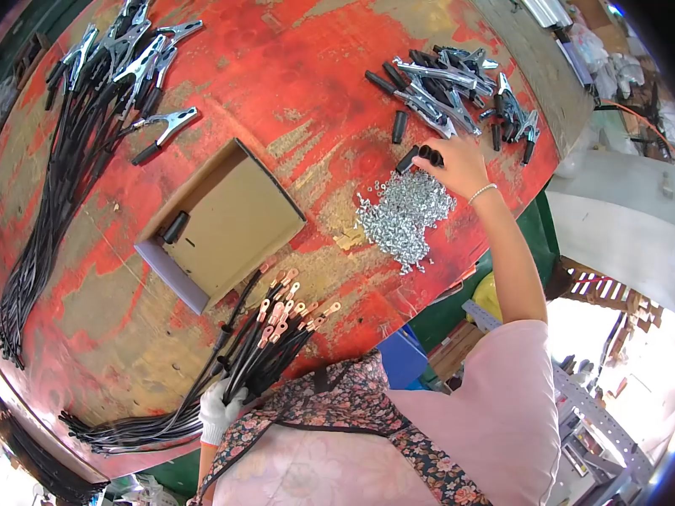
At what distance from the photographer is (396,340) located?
79.0cm

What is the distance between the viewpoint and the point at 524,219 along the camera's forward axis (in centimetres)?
134.7

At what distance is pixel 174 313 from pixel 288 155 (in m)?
0.371

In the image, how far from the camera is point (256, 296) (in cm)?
45.0

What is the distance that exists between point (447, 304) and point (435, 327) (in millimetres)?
157

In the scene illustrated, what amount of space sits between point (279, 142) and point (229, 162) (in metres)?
0.088

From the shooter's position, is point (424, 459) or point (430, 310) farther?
point (430, 310)

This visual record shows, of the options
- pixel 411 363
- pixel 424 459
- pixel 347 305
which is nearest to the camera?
pixel 424 459

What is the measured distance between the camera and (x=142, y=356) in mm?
424

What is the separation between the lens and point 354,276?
48.1cm

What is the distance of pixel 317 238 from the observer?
0.448 m

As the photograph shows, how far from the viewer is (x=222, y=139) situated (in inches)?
14.54

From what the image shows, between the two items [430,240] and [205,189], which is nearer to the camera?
[205,189]

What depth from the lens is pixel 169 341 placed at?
432mm

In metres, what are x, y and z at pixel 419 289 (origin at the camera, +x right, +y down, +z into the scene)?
(0.172, 0.075, 0.519)

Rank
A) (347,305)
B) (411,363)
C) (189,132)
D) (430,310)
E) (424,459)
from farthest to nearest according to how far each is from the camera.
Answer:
(430,310), (411,363), (347,305), (189,132), (424,459)

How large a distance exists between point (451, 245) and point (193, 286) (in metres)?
0.511

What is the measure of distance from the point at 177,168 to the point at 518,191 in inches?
29.08

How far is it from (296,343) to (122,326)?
391 millimetres

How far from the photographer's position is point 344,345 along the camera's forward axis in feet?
1.688

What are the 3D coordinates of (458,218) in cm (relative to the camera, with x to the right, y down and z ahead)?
(25.5, -7.3, 50.0)

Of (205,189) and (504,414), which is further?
(205,189)

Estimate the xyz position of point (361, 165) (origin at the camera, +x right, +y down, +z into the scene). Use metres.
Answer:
(0.044, -0.151, 0.431)
